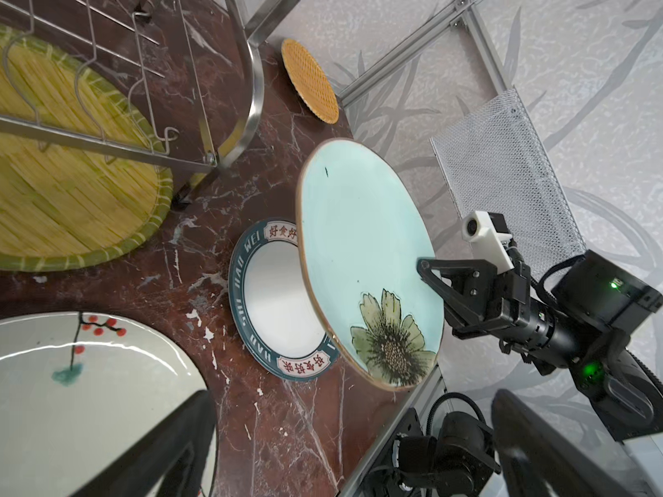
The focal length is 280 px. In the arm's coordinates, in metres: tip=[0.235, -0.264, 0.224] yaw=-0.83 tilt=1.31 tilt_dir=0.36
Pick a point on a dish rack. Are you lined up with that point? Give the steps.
Dish rack: pixel (252, 32)
Where the gripper would land if it went straight down: (102, 444)
Gap right in the picture ≈ -0.066 m, after correcting for the viewing angle (in raw pixels, the point is right of the landing spot)
Gap up in the picture ≈ 0.249 m
Picture right, in the arm's axes = (cos(yaw), sin(yaw)) = (cos(-0.83), sin(-0.83)) = (0.675, -0.738)
Picture up, in the arm's axes = (-sin(yaw), cos(yaw)) = (0.738, 0.675)
Move = gap right · picture right + gap up · picture up = -0.066 · (0.675, -0.738) + 0.249 · (0.738, 0.675) = (0.139, 0.217) m
Target = tip + move = (0.235, -0.264) + (0.139, 0.217) = (0.374, -0.047) m
Length of the move = √(0.139² + 0.217²) = 0.258 m
Lined up (within 0.02 m)? 0.258 ≥ 0.02, so no
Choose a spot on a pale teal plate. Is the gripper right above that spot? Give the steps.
Pale teal plate: pixel (363, 235)
Where the gripper would land if it went straight down: (102, 444)
Gap right in the picture ≈ 0.074 m
Gap up in the picture ≈ 0.141 m
Picture right, in the arm's axes = (cos(yaw), sin(yaw)) = (cos(-0.83), sin(-0.83)) = (0.675, -0.738)
Picture up, in the arm's axes = (-sin(yaw), cos(yaw)) = (0.738, 0.675)
Move = gap right · picture right + gap up · picture up = 0.074 · (0.675, -0.738) + 0.141 · (0.738, 0.675) = (0.154, 0.041) m
Target = tip + move = (0.235, -0.264) + (0.154, 0.041) = (0.389, -0.223) m
Length of the move = √(0.154² + 0.041²) = 0.159 m
Lined up (within 0.02 m)? 0.159 ≥ 0.02, so no
